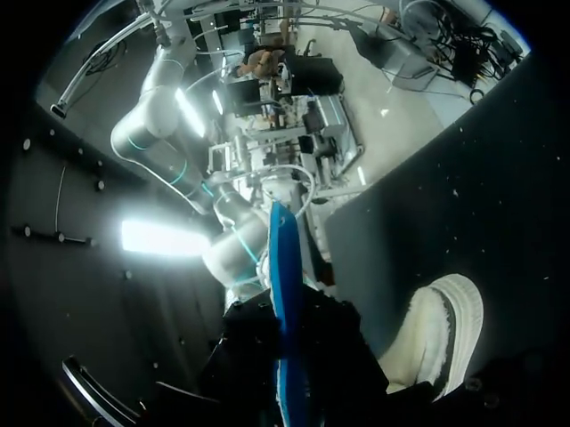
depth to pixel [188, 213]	13.4 feet
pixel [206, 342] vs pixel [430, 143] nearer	Pixel [430, 143]
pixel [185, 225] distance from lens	13.0 feet
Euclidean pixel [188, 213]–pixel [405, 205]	15.3 feet
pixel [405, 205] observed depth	0.7 feet
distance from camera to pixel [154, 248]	6.5 feet
